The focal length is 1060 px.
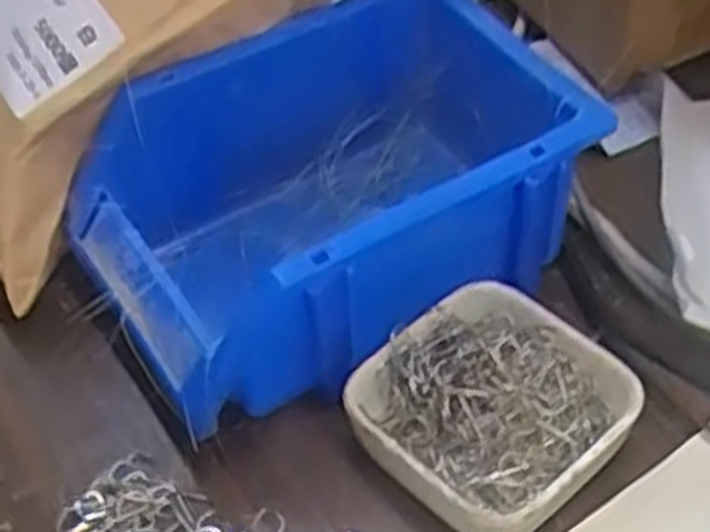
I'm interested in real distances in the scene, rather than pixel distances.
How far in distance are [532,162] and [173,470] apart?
0.169 meters

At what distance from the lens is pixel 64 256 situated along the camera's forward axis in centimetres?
44.5

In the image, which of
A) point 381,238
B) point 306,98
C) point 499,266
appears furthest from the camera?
point 306,98

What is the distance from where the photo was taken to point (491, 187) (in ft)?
1.217

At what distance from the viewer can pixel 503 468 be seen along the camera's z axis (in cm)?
34.9

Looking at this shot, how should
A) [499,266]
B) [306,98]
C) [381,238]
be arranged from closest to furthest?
1. [381,238]
2. [499,266]
3. [306,98]

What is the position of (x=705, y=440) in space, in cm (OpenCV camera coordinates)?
(12.5, 6.2, 37.5)

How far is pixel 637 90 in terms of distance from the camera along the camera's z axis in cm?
50.3

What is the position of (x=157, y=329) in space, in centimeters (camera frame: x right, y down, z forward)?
(-7.2, 2.3, 38.8)

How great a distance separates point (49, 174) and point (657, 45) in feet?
0.894

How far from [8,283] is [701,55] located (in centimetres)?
32.9

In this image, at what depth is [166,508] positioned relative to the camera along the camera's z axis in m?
0.374

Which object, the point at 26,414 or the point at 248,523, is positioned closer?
the point at 248,523

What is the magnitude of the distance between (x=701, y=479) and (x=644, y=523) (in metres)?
0.028

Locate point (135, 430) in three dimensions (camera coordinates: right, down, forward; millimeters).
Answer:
(-81, 61, 393)

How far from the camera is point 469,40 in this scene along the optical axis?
455 mm

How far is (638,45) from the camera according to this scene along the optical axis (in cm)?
48.4

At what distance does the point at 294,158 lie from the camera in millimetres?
458

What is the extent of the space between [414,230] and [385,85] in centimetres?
11.5

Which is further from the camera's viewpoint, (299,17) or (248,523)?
(299,17)

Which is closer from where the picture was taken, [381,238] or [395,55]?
[381,238]

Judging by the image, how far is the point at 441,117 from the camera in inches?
18.45
